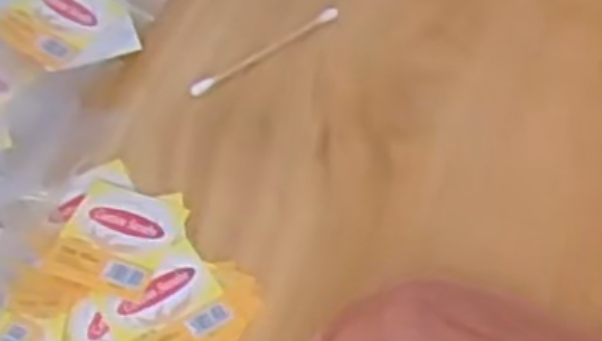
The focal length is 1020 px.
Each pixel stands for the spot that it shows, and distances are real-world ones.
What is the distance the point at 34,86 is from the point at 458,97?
16.9 centimetres

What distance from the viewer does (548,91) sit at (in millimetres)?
407

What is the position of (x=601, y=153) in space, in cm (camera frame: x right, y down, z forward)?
(11.4, -0.7, 38.5)

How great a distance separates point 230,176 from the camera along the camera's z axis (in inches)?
15.38

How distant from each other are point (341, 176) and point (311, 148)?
0.02 m

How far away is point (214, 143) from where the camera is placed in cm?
40.0

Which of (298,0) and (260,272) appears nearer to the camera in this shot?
(260,272)

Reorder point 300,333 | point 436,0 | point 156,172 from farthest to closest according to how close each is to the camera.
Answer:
point 436,0 > point 156,172 > point 300,333

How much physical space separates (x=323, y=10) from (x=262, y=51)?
3.4 cm

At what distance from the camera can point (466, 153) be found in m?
0.39

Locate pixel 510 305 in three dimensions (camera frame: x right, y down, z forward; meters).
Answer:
(0.068, 0.043, 0.329)

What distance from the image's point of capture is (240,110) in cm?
41.2

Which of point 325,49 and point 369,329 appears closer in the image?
point 369,329

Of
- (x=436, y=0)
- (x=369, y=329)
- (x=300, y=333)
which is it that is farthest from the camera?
(x=436, y=0)

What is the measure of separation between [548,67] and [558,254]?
94mm

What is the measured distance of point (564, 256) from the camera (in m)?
0.35

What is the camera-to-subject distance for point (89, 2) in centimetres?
44.1

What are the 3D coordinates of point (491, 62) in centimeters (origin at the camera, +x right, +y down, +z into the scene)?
(7.9, -4.5, 42.0)

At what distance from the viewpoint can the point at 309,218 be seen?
1.236 feet

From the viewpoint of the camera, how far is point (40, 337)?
0.36 metres

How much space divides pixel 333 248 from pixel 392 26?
0.12m

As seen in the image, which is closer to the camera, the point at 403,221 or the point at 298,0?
the point at 403,221

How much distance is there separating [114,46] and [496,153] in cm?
16.3
